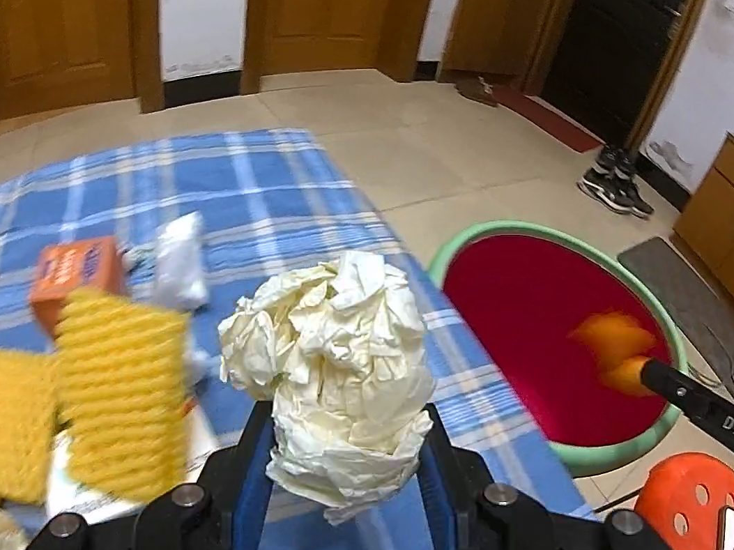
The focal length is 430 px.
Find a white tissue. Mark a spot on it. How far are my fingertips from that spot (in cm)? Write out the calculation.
Where the fingertips would meet: pixel (349, 416), depth ≈ 13.1 cm
White tissue: pixel (326, 341), depth ≈ 9.1 cm
Forward = object depth − fingertip depth = 9.1 − 13.1 = -4.0 cm
Right of the fingertips ≈ -0.5 cm
Down from the fingertips ≈ -2.7 cm
Straight-line distance = √(forward² + right² + down²) = √((-4.0)² + (-0.5)² + (-2.7)²) = 4.9 cm
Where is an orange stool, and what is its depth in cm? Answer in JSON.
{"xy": [682, 499], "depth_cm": 31.6}
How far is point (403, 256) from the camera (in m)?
0.308
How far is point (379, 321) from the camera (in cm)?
9.4
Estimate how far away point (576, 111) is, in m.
2.310
